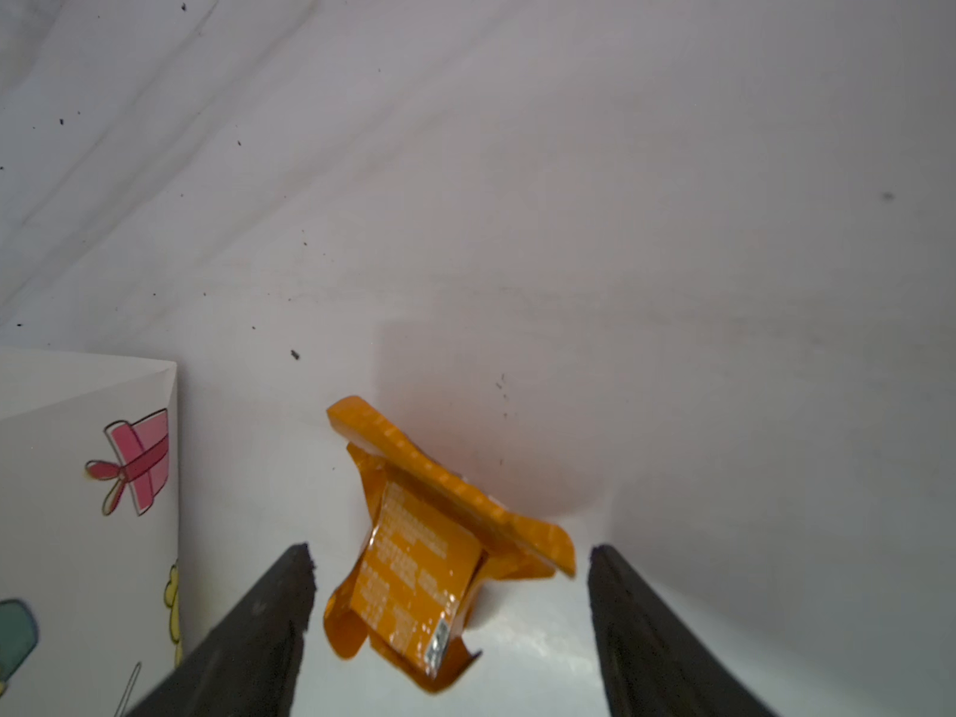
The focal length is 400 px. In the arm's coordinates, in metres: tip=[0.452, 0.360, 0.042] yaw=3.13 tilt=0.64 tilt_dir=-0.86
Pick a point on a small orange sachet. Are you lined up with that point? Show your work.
Small orange sachet: pixel (447, 541)
Where the gripper would land if lowered vertically: (462, 559)
Gap right in the picture ≈ -0.004 m
Gap up in the picture ≈ 0.003 m
Picture right, in the arm's axes = (cos(yaw), sin(yaw)) = (cos(3.13), sin(3.13)) = (-1.000, 0.012)
Picture up, in the arm's axes = (-sin(yaw), cos(yaw)) = (-0.012, -1.000)
Move = gap right × picture right + gap up × picture up = -0.004 × (-1.000, 0.012) + 0.003 × (-0.012, -1.000) = (0.004, -0.003) m
Goal = tip + move = (0.452, 0.360) + (0.004, -0.003) = (0.456, 0.357) m
Length of the move = √(0.004² + (-0.003)²) = 0.005 m
Lined up (within 0.02 m)? 0.005 < 0.02, so yes
